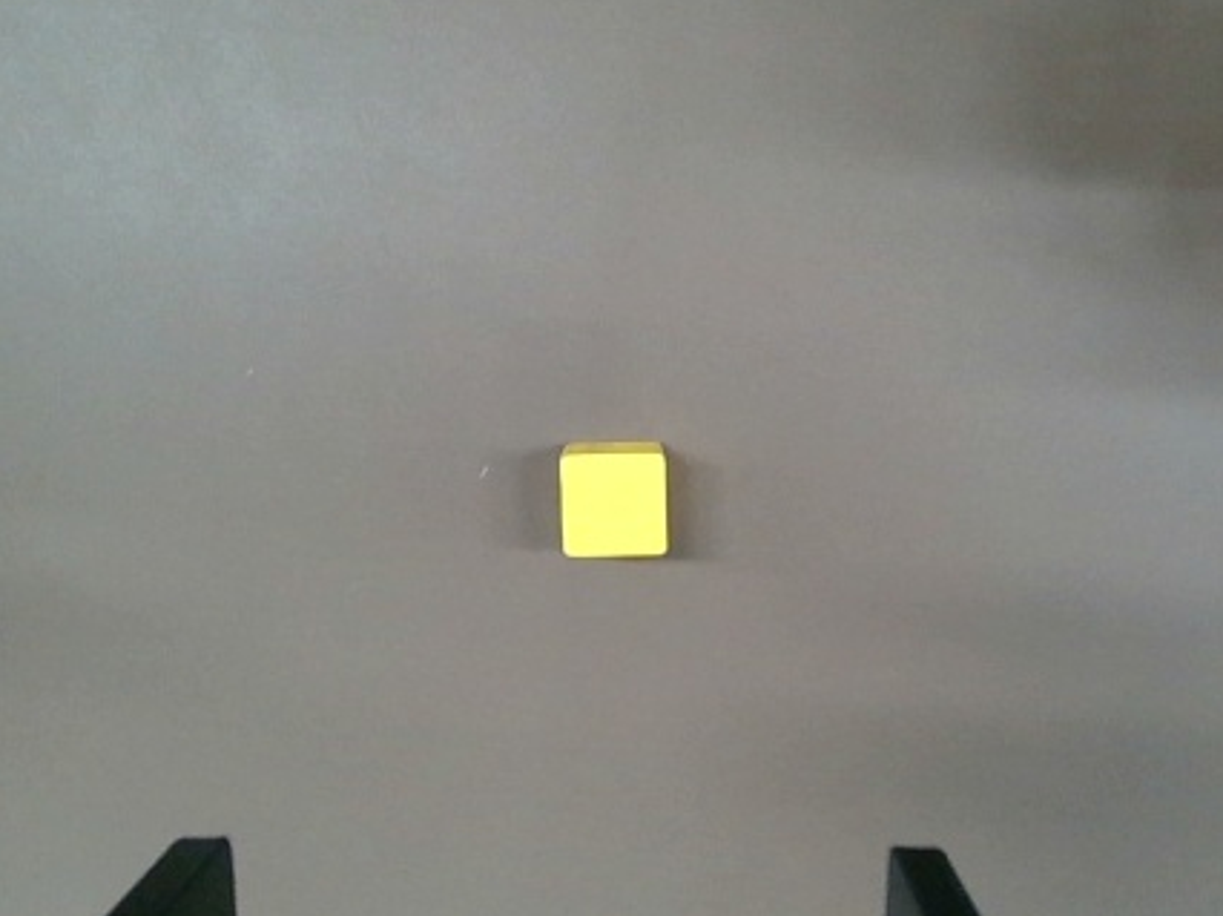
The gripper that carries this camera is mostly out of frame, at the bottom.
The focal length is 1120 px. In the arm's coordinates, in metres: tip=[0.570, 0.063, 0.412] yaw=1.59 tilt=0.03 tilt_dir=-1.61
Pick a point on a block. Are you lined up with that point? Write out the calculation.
Block: pixel (612, 498)
Where the gripper would land: (637, 506)
Gap right in the image ≈ -0.012 m
Gap up in the image ≈ 0.004 m
Image right, in the arm's axes = (cos(yaw), sin(yaw)) = (cos(1.59), sin(1.59)) = (-0.019, 1.000)
Image up, in the arm's axes = (-sin(yaw), cos(yaw)) = (-1.000, -0.019)
Move = gap right · image right + gap up · image up = -0.012 · (-0.019, 1.000) + 0.004 · (-1.000, -0.019) = (-0.004, -0.012) m
Target = tip + move = (0.570, 0.063) + (-0.004, -0.012) = (0.566, 0.051) m
Distance to move = √((-0.004)² + (-0.012)²) = 0.013 m
Lined up (within 0.02 m)? 0.013 < 0.02, so yes
